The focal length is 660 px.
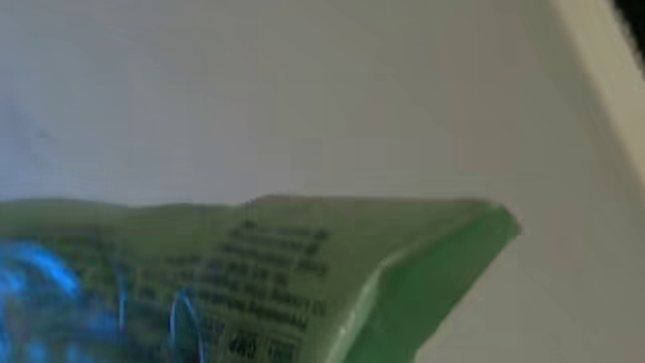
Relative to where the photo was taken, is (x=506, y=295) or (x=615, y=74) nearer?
(x=615, y=74)

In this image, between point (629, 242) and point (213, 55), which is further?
point (629, 242)

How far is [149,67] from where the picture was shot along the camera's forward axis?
0.208 metres

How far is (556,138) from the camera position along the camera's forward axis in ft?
0.718

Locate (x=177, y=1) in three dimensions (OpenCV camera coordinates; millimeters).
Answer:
(-45, -56, 201)

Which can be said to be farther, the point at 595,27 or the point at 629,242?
the point at 629,242

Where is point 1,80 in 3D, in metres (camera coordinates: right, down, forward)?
(-0.107, -0.034, 0.209)

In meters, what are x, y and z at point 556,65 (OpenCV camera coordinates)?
(0.071, -0.036, 0.211)

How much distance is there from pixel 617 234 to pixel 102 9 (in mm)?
185

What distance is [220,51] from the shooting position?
0.679 ft

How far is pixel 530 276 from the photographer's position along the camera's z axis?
0.236 metres

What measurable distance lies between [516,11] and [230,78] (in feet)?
0.294

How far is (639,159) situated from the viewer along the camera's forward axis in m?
0.223

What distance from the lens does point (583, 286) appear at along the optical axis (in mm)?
238

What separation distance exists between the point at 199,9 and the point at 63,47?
0.153ft

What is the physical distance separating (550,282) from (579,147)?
0.162 feet

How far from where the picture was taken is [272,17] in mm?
203

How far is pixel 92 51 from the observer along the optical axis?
0.206 meters

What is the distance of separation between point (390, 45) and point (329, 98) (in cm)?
2.5

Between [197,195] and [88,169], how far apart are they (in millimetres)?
39

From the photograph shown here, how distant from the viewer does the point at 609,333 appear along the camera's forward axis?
24.5cm
